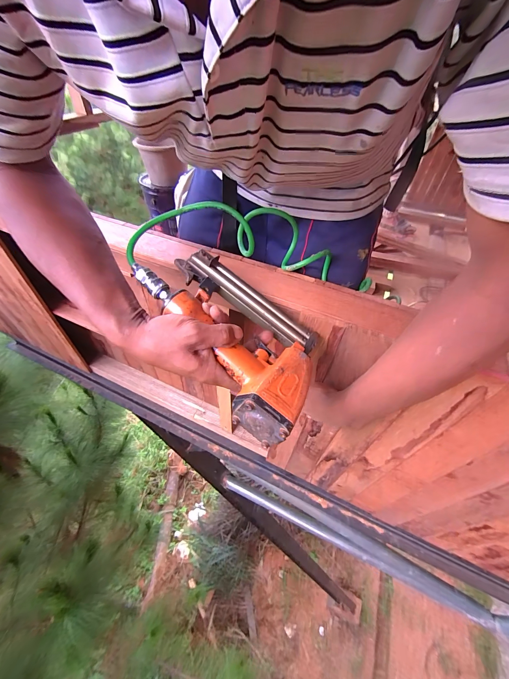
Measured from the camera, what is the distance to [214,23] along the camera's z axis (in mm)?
143

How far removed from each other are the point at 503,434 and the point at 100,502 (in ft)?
8.094

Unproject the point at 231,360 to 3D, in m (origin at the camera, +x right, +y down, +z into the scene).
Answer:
(-0.026, 0.024, 0.300)

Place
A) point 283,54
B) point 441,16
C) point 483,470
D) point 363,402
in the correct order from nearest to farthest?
point 441,16 < point 283,54 < point 363,402 < point 483,470

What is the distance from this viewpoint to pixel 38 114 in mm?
241

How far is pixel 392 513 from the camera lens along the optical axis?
69.3 centimetres

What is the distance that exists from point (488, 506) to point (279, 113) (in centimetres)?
70.2

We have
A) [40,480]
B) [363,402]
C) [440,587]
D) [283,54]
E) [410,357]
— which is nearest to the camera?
[283,54]

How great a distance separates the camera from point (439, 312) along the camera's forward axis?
0.237 meters

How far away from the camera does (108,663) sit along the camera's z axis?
1681mm

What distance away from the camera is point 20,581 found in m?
1.201

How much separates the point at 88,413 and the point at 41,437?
1.316ft

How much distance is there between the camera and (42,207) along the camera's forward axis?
11.01 inches

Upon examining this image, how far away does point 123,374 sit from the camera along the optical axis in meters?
0.990

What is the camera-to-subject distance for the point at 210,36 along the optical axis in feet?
0.492

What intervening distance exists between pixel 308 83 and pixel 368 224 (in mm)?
318

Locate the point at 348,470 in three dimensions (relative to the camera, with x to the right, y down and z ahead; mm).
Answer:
(227, 314, 649)

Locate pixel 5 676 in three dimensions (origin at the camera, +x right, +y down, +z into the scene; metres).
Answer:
(-0.868, 1.173, 0.939)

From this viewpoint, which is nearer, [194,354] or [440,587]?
[194,354]

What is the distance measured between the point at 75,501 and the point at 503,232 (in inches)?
105.41

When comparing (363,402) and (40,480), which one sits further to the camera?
(40,480)

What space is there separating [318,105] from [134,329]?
246 millimetres

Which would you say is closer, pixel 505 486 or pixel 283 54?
pixel 283 54
